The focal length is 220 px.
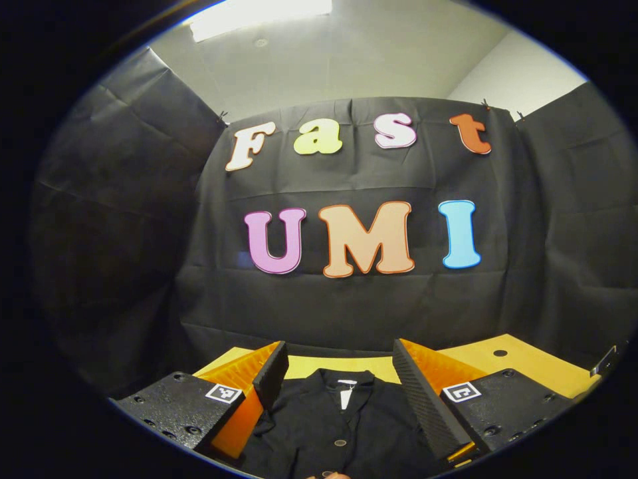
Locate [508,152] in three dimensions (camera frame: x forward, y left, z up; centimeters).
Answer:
(53.8, -78.4, 43.6)

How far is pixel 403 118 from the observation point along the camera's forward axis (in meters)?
0.728

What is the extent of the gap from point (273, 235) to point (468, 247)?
75.7 centimetres

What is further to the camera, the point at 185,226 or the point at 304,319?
the point at 185,226

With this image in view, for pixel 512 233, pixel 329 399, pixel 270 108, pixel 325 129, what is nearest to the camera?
pixel 329 399

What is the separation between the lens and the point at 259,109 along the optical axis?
5.514 ft

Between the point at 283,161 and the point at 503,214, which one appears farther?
the point at 283,161

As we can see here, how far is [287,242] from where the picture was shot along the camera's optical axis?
2.690ft

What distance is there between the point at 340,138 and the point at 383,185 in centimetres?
32.8

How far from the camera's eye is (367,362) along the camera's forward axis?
1.809 ft

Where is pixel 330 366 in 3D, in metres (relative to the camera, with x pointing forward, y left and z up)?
(0.547, -0.024, -0.448)

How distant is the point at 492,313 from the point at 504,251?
281 mm

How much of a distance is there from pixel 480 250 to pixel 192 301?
4.183ft

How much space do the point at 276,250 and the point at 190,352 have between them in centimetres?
80.1

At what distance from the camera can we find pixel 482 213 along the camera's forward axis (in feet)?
1.977

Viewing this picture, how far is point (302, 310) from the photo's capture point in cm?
76.8

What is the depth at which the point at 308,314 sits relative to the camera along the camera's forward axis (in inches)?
29.93

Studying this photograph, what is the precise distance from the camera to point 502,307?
531 millimetres

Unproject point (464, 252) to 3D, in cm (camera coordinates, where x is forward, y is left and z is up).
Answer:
(61.8, -51.3, -5.2)

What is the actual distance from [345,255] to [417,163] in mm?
484

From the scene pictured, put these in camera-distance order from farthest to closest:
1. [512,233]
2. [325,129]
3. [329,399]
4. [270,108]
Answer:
[270,108]
[325,129]
[512,233]
[329,399]

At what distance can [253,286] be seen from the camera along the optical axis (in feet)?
2.750

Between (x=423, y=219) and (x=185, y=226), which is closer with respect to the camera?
(x=423, y=219)
